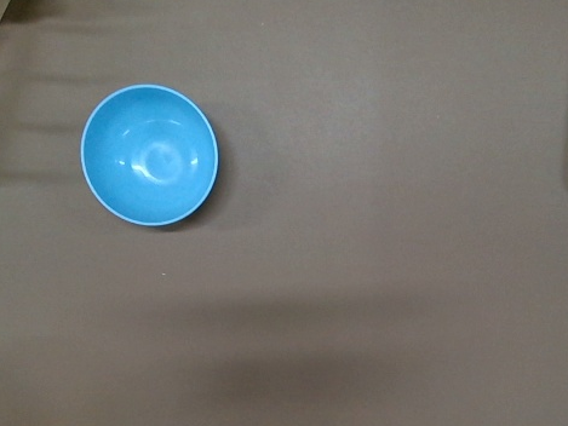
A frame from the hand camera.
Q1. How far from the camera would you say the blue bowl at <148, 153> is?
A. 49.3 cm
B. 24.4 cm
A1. A

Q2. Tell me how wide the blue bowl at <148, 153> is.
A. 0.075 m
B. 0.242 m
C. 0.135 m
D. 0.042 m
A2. C

